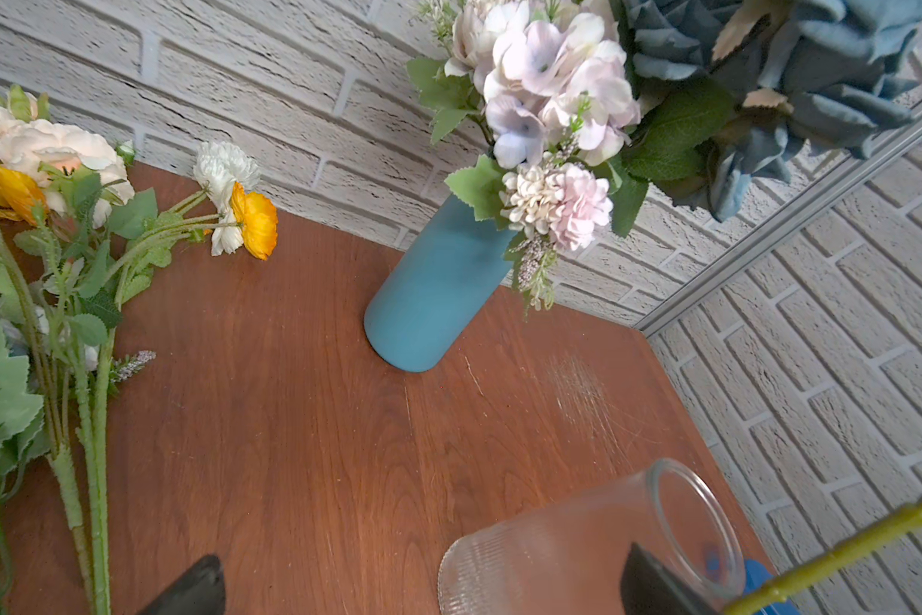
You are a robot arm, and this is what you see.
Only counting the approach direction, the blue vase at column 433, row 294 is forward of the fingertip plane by 11.3 inches.
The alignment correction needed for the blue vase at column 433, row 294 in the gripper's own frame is 0.4 inches right and 1.7 inches down.
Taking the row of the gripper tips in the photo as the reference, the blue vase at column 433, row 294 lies above it.
